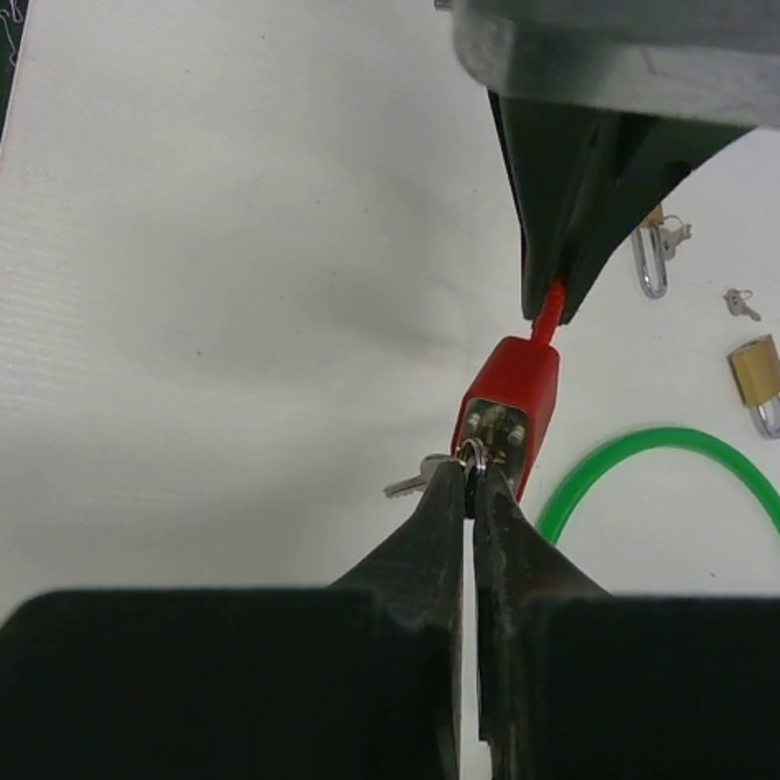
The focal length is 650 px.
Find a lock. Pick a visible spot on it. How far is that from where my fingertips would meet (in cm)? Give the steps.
Where the fingertips would meet: at (471, 484), depth ≈ 14.9 cm
Lock: at (759, 375), depth ≈ 44.6 cm
Forward = object depth - fingertip depth = 44.6 - 14.9 = 29.7 cm
Right of the fingertips ≈ 19.8 cm
Down from the fingertips ≈ -3.8 cm
Distance = √(forward² + right² + down²) = √(29.7² + 19.8² + (-3.8)²) = 35.9 cm
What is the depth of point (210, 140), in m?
0.251
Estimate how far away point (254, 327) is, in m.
0.250
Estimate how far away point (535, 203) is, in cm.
15.8
